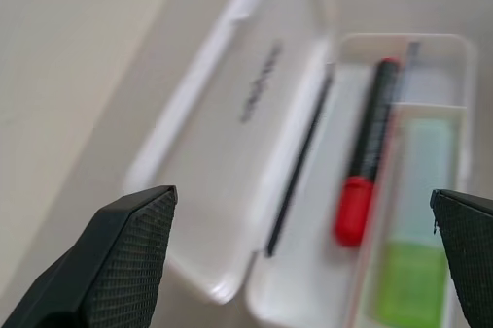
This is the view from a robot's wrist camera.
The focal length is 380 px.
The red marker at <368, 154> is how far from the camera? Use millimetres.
216 mm
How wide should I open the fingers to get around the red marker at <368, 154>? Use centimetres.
1.6 cm
